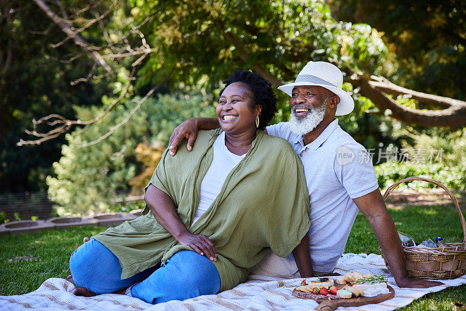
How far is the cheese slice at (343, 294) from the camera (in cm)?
292.0
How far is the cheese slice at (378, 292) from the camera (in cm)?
300.4
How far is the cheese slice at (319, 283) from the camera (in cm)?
310.5
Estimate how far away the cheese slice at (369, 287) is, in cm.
308.2
